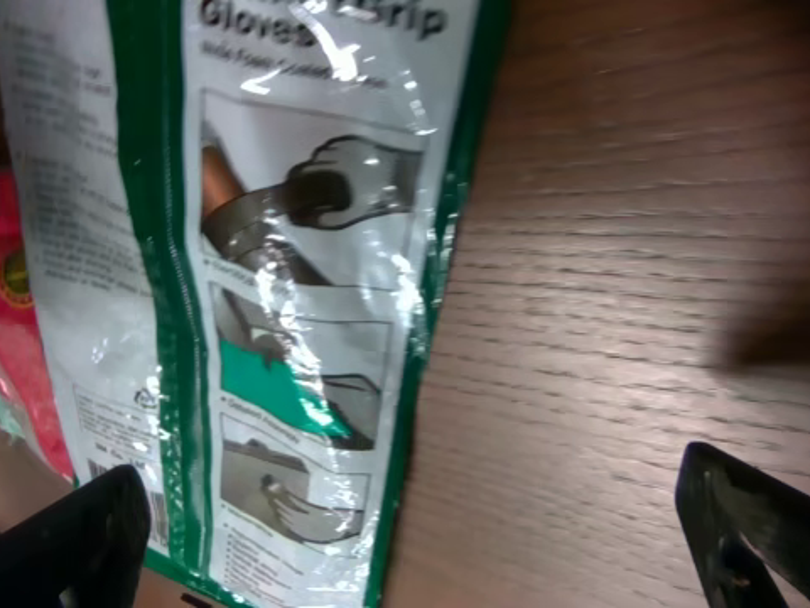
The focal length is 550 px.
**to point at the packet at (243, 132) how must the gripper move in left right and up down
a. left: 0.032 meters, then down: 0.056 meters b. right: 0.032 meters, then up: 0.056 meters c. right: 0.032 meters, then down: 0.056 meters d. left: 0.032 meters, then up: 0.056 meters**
d

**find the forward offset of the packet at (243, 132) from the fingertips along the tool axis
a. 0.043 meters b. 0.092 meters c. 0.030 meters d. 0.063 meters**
a

